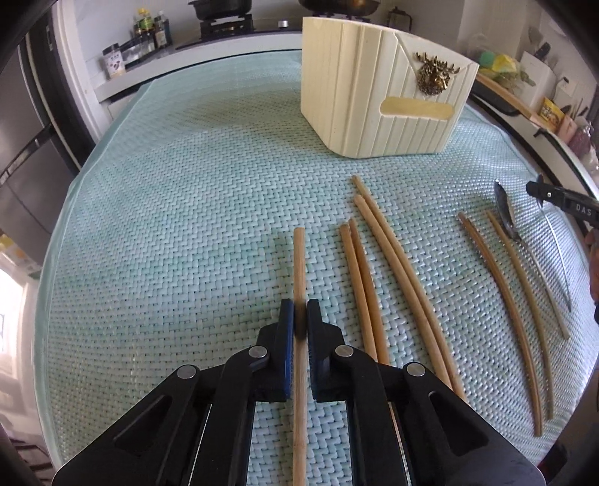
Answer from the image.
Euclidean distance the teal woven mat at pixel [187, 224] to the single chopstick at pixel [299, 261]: 9.2 centimeters
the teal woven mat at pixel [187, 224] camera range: 16.2 centimeters
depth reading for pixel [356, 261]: 14.3 centimeters
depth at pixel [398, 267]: 14.1 centimeters
